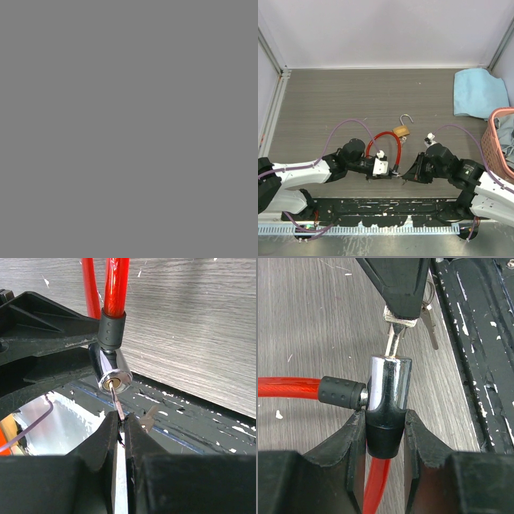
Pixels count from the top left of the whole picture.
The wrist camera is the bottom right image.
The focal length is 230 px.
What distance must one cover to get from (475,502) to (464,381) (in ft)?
0.660

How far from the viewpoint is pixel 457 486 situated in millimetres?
40

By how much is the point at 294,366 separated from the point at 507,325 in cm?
23.1

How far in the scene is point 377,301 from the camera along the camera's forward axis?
0.866 ft

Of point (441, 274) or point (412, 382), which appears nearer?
point (412, 382)

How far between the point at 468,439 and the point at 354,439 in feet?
0.480

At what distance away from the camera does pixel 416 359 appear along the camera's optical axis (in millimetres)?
236

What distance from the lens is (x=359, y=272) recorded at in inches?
11.04

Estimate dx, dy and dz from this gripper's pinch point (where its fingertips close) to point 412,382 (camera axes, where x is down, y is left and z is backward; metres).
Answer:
(-0.022, -0.028, -0.081)

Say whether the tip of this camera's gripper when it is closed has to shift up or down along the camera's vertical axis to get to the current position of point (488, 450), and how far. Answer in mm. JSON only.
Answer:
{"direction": "down", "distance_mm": 39}

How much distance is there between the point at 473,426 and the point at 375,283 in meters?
0.158

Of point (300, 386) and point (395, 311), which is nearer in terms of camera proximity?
point (395, 311)

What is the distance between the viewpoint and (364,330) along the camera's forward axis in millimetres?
255

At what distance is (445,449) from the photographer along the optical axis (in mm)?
83

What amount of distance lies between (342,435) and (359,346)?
0.166m

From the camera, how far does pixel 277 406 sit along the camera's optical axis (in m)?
0.244

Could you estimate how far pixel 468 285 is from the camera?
0.252 m

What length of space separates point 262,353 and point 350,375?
0.112 metres

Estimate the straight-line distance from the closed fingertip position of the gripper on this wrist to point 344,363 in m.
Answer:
0.116

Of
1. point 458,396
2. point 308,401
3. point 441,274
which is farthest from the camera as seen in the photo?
point 441,274

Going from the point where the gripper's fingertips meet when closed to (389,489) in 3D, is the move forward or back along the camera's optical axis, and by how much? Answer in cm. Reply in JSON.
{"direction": "forward", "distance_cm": 5.5}

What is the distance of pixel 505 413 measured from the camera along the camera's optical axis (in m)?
0.208

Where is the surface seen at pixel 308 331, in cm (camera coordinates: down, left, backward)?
(-6.3, 9.0, -26.7)

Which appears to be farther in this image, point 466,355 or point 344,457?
point 466,355

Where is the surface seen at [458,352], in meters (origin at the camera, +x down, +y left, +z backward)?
(-0.034, -0.074, -0.234)

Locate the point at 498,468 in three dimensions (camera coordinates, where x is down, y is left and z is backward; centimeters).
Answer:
(1.2, -1.6, -3.2)

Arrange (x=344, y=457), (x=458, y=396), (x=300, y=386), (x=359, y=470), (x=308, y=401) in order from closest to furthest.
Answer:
(x=344, y=457)
(x=359, y=470)
(x=300, y=386)
(x=458, y=396)
(x=308, y=401)
